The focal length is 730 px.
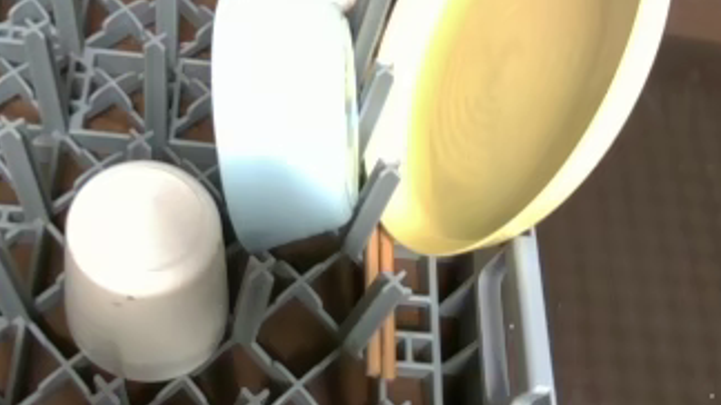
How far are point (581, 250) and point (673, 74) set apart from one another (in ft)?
0.52

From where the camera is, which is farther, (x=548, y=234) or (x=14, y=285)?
(x=548, y=234)

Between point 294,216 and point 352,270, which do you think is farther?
point 352,270

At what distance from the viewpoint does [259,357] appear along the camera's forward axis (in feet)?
1.11

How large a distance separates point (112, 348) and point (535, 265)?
0.17 meters

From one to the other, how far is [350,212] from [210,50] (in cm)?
16.7

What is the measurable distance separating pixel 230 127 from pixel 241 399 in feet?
0.38

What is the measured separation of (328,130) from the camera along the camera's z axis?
0.933 feet

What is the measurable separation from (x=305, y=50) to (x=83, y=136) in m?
0.15

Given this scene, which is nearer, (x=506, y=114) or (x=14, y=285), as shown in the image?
(x=14, y=285)

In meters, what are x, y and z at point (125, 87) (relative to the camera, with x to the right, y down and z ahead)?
(-0.130, -0.064, 0.393)

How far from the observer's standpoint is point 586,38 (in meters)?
0.30

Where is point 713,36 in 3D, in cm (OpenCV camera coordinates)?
(23.6, -11.1, 54.4)

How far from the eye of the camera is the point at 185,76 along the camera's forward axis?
40.5 centimetres

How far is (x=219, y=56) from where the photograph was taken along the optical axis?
0.900ft

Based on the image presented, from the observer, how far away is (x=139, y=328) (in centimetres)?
26.0

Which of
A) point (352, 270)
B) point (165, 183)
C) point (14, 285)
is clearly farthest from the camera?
point (352, 270)

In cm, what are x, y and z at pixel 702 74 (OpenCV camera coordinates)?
(22.0, -8.2, 51.9)

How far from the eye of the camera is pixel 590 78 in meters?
0.28

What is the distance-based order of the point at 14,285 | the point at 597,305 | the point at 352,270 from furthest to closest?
the point at 597,305 → the point at 352,270 → the point at 14,285

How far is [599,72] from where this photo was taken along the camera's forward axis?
0.28 metres

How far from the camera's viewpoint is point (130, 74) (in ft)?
1.29
